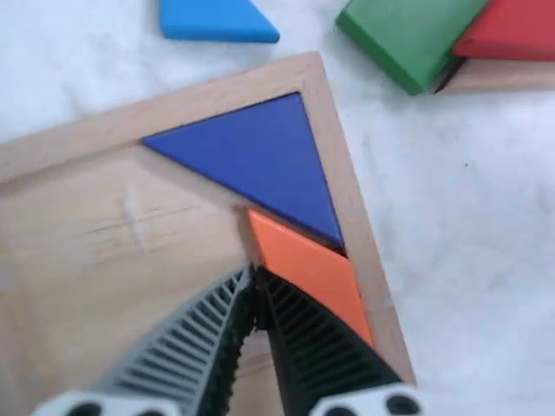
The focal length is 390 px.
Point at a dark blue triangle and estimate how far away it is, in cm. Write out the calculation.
Location: (256, 156)
Endpoints: (242, 195), (297, 93)
Span in the image = √((297 - 242)² + (195 - 93)²) = 116 px
Physical span ≈ 3.5 cm
Depth = focal length × physical span / span in the image = 390 × 3.5 / 116 = 11.8 cm
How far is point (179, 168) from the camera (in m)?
0.120
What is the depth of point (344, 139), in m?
0.120
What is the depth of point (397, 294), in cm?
13.3
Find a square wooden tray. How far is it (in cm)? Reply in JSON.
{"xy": [342, 187], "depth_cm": 12.1}
